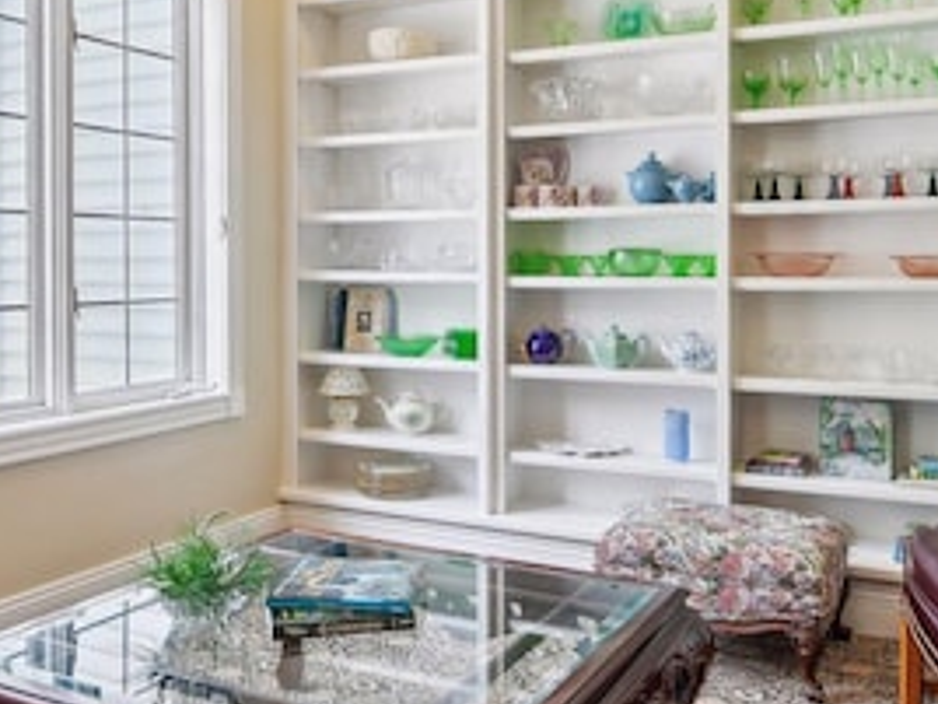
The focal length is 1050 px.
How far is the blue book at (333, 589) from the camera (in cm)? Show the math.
Opposite edges: (272, 588), (417, 587)
Real size ≈ 28.6 cm
Size in the image = sqrt((417 - 272)^2 + (588 - 587)^2) = 145 px
Depth = focal length * real size / size in the image = 1050 * 28.6 / 145 = 207.1 cm
